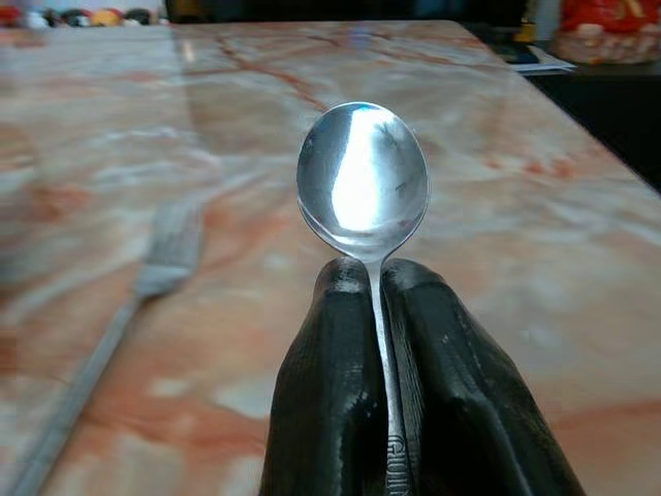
The camera sees pixel (x=449, y=238) at a depth of 20.3 centimetres.
Of pixel (x=530, y=145) and the spoon @ (x=364, y=182), the camera is farther from pixel (x=530, y=145).
The distance between the lens and pixel (x=275, y=58) is 51.9 centimetres.
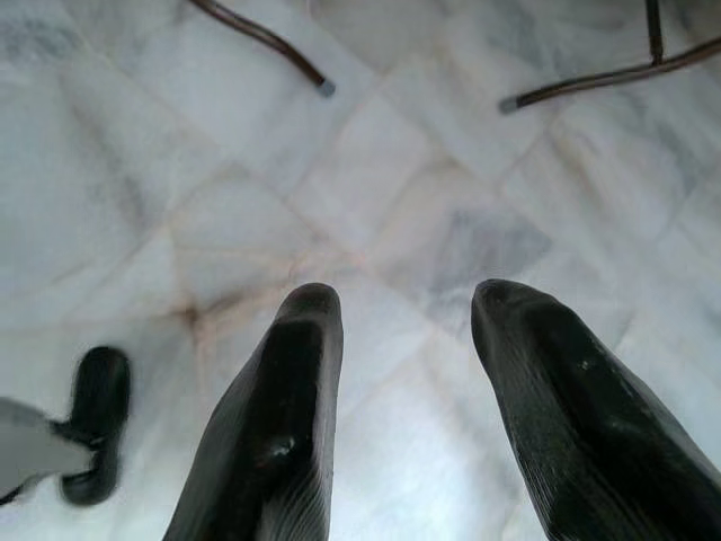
The camera sees pixel (x=630, y=141) at a depth of 84.8 centimetres.
The distance between the lens and pixel (x=459, y=229) is 74.4 centimetres.
